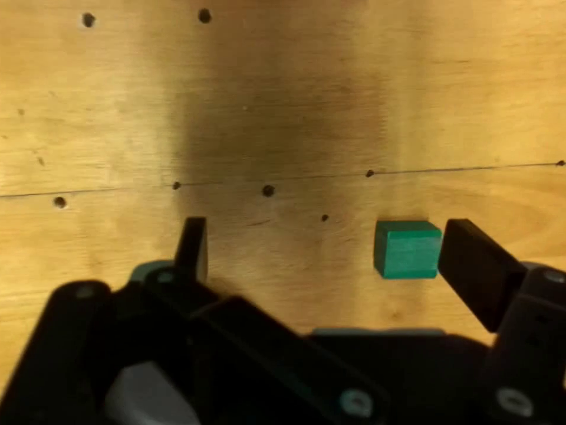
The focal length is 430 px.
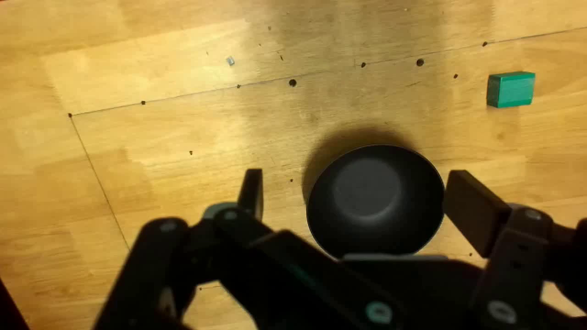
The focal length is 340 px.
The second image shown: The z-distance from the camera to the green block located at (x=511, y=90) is 0.406m.
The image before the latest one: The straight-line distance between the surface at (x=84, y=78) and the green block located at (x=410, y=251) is 0.271m.
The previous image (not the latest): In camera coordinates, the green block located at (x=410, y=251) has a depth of 0.327m.
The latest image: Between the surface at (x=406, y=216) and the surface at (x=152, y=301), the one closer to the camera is the surface at (x=152, y=301).
